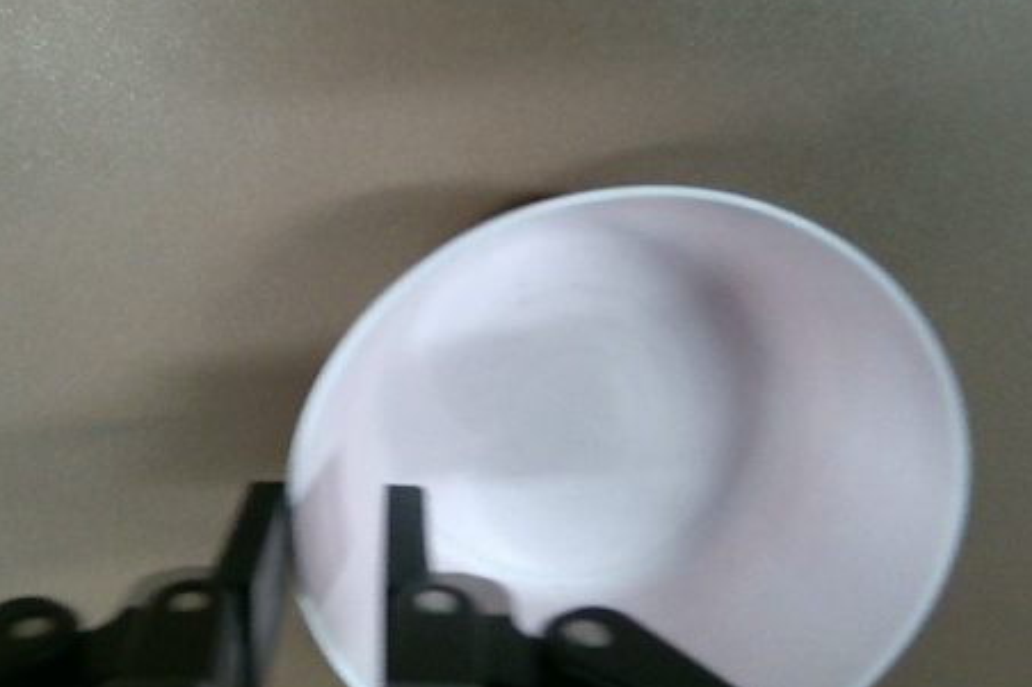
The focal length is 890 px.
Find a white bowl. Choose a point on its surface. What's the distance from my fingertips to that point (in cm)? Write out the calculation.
Where the fingertips would meet: at (335, 572), depth ~ 16.4 cm
White bowl: at (665, 405), depth ~ 18.5 cm
Ahead = object depth - fingertip depth = 18.5 - 16.4 = 2.1 cm
Right of the fingertips ~ 6.8 cm
Down from the fingertips ~ -2.7 cm
Distance = sqrt(ahead**2 + right**2 + down**2) = sqrt(2.1**2 + 6.8**2 + (-2.7)**2) = 7.6 cm
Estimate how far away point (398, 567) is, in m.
0.13
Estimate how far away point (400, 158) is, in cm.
17.8
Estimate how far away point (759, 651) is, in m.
0.17
